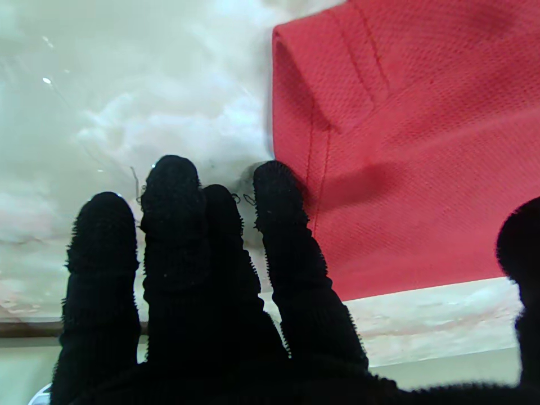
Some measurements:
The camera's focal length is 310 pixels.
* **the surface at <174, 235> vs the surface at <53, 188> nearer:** the surface at <174, 235>
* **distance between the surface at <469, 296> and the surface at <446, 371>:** 26.0 cm
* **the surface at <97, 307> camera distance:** 8.1 cm
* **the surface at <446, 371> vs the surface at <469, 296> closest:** the surface at <469, 296>
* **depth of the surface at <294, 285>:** 10.5 cm
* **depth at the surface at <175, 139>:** 11.2 cm
